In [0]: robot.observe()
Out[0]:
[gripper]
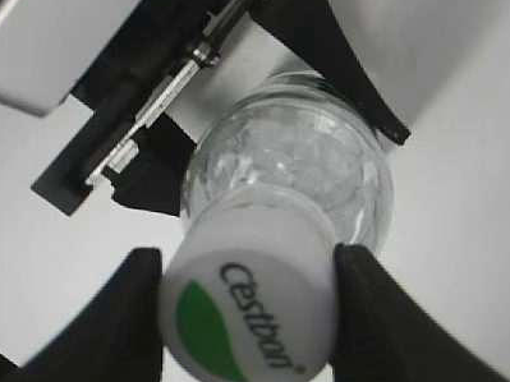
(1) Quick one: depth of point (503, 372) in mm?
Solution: 286
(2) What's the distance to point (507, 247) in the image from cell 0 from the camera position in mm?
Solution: 271
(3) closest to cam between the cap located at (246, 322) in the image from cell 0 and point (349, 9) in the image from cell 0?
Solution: cap located at (246, 322) in the image from cell 0
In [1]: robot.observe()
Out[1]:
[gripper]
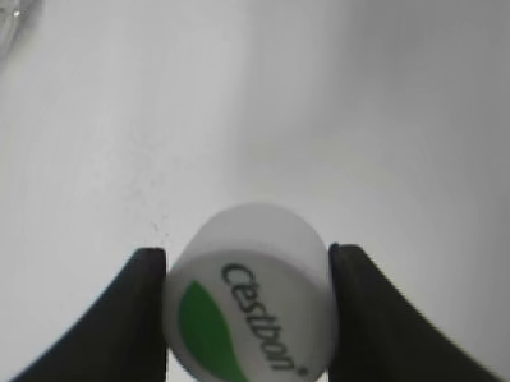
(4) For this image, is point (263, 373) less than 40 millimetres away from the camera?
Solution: no
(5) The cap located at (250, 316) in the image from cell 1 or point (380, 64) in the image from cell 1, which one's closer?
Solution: cap located at (250, 316) in the image from cell 1
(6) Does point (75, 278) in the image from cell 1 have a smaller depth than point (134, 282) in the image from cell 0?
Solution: no
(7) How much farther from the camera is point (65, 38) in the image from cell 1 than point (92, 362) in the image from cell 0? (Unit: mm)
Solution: 102
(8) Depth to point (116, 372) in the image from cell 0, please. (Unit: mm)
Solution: 84
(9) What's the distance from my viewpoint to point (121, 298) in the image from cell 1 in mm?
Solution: 97
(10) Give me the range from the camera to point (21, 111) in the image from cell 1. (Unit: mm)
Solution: 191
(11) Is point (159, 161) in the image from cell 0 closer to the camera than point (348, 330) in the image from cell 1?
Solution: no
